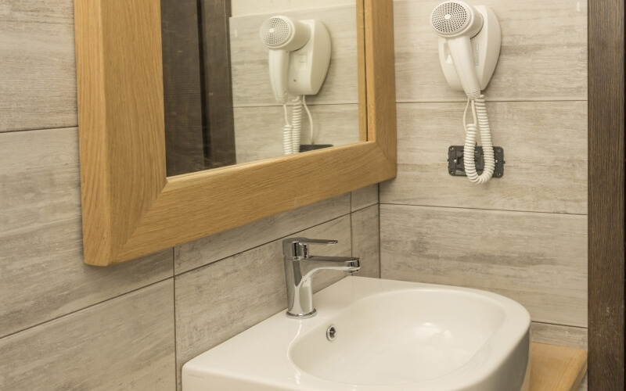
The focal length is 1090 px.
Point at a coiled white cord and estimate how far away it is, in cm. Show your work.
Pixel: (483, 139)
Opposite edges: (476, 98), (480, 182)
Size in pixels = √((480 - 476)² + (182 - 98)²) = 84 px
Real size ≈ 17.1 cm
Depth = focal length × real size / size in pixels = 1090 × 17.1 / 84 = 221.9 cm
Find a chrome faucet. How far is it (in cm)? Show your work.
Pixel: (306, 272)
Opposite edges: (287, 315), (325, 240)
Size in pixels = √((325 - 287)² + (315 - 240)²) = 84 px
Real size ≈ 15.2 cm
Depth = focal length × real size / size in pixels = 1090 × 15.2 / 84 = 197.2 cm
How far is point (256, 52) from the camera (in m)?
1.89
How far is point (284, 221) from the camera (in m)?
2.03
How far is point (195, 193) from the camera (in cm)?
171.6
